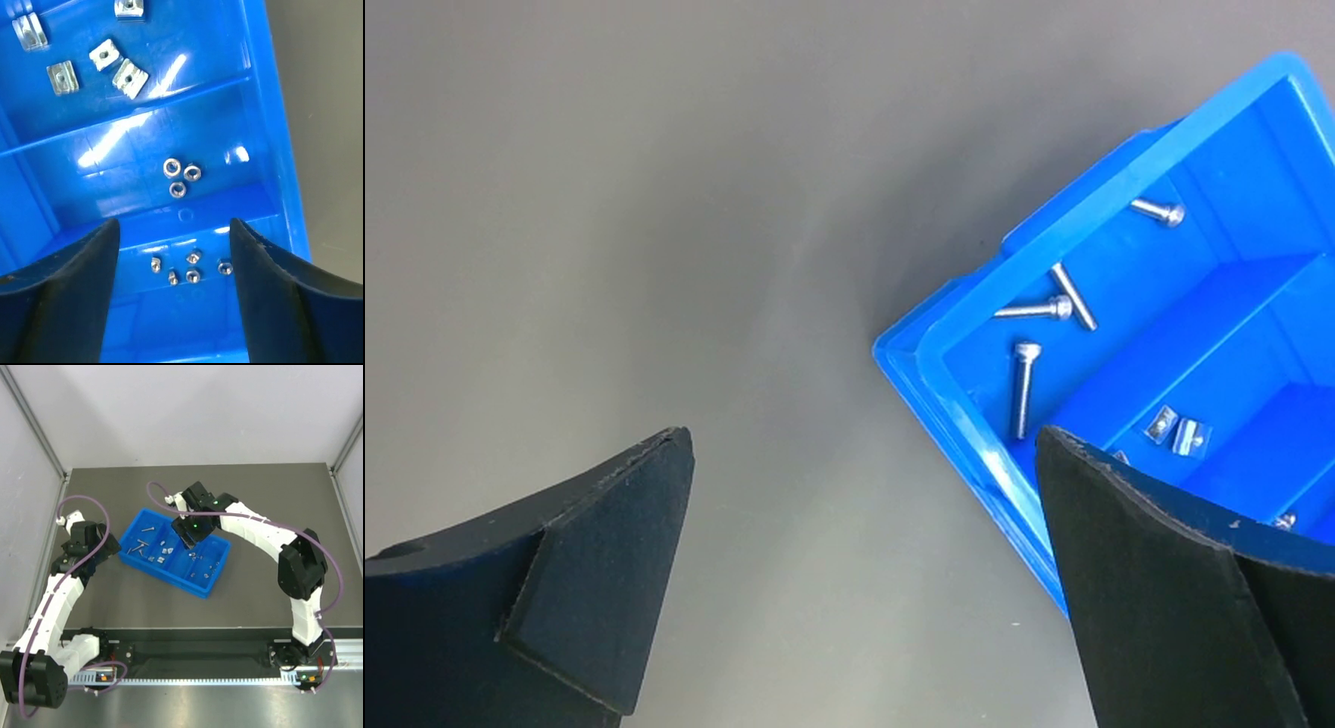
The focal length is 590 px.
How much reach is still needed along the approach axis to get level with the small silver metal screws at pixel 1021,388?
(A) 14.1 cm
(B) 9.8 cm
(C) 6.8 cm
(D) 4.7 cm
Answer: B
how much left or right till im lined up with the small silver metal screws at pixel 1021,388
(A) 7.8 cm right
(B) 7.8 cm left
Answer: A
